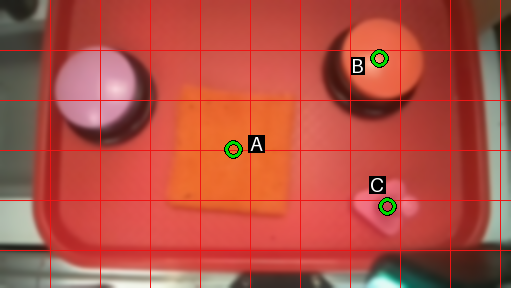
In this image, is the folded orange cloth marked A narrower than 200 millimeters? Yes.
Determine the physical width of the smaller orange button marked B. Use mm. 72
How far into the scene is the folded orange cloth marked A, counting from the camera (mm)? 270
